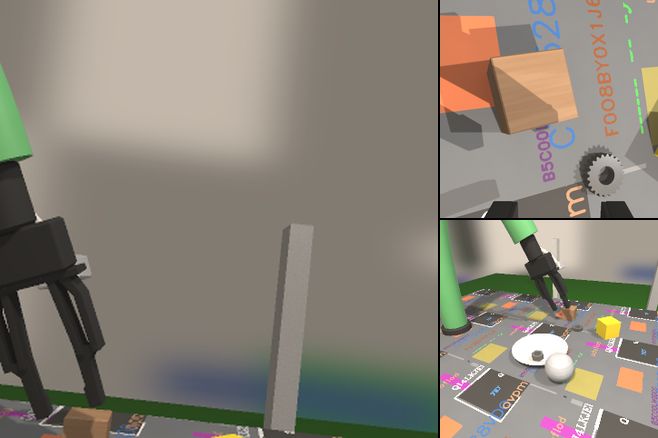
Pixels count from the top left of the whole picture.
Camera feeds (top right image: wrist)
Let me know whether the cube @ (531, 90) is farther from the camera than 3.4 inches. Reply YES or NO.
YES

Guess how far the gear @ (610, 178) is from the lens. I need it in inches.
About 7.0 inches

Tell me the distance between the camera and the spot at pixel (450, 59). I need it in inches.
About 6.1 inches

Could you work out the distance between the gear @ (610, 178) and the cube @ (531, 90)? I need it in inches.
About 4.0 inches

